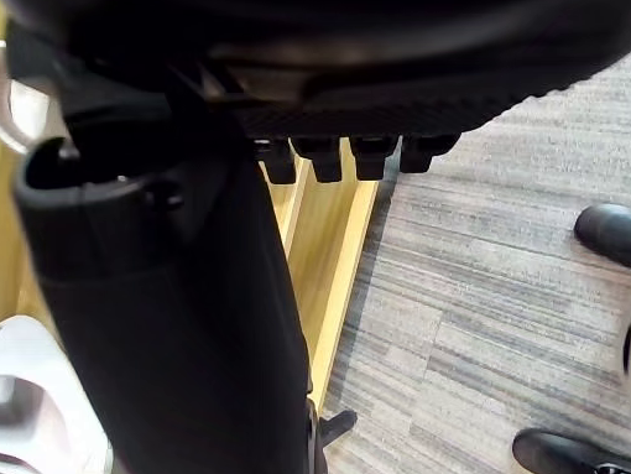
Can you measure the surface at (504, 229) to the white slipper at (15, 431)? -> About 611 millimetres
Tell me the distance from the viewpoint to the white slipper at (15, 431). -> About 331 millimetres
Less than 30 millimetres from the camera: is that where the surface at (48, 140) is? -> No
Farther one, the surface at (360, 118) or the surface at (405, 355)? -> The surface at (405, 355)
